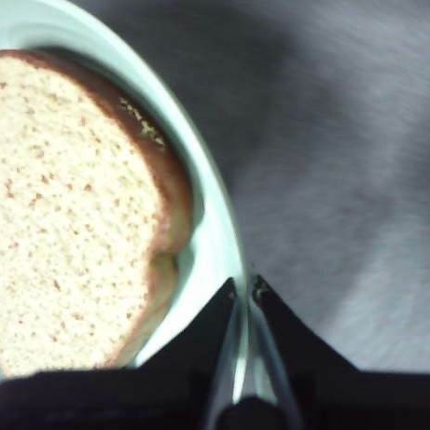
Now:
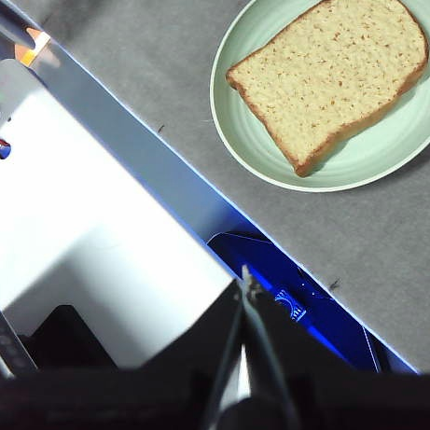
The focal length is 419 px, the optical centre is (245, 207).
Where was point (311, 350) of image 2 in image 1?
on the gripper
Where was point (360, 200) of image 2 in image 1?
hidden
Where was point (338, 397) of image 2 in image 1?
on the gripper
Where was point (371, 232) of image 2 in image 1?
out of view
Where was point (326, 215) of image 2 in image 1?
out of view
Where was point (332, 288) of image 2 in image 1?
out of view
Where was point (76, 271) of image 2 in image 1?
out of view
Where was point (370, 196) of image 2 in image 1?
hidden
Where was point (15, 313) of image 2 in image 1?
out of view
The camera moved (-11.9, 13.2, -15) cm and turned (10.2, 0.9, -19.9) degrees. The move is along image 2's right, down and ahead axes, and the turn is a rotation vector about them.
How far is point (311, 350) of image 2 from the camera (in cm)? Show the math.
Same point in image 1: it moves with the camera, so can't triangulate
Depth ~ 8.8 cm
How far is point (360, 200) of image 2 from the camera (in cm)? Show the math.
Same point in image 1: hidden, so can't triangulate
Depth ~ 32.9 cm
